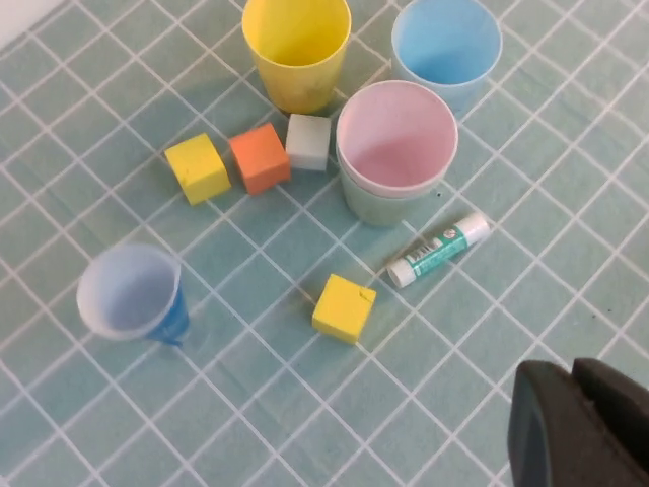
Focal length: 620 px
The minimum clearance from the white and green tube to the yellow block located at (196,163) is 13.8 centimeters.
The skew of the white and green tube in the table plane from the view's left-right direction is 32 degrees.
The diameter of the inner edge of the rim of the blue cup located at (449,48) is 7.2 centimeters.
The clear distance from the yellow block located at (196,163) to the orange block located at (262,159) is 0.9 centimeters.
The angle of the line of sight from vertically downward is 19 degrees.
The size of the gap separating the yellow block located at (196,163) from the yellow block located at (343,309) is 11.2 centimeters.
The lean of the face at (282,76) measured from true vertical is 9 degrees.
